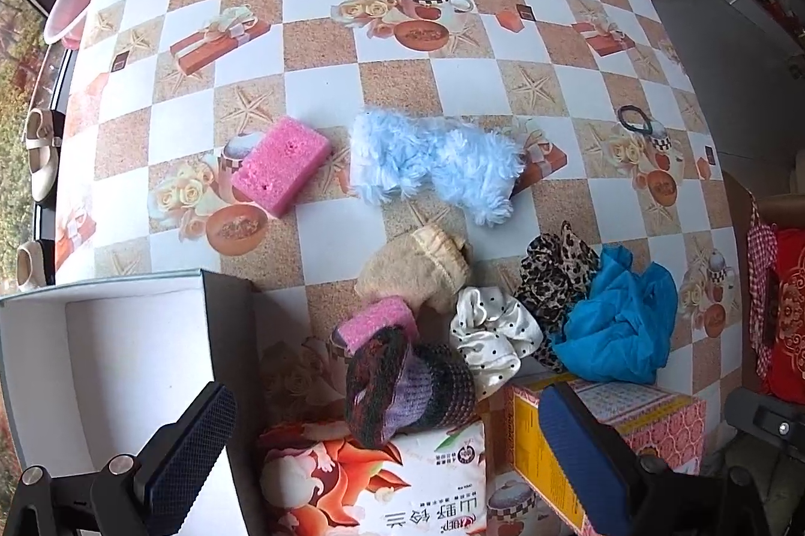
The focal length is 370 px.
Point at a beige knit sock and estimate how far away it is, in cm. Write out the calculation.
Location: (423, 268)
Endpoints: (372, 256), (466, 277)
Span in pixels = sqrt((466 - 372)**2 + (277 - 256)**2) = 96 px
Real span ~ 6.4 cm
Depth = focal length * real span / span in pixels = 370 * 6.4 / 96 = 24.7 cm
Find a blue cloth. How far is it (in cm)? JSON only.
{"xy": [620, 331], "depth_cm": 19.7}
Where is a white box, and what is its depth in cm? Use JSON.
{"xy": [100, 363], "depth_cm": 25.0}
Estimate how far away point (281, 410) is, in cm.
26.9
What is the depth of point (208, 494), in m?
0.254
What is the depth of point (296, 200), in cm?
27.5
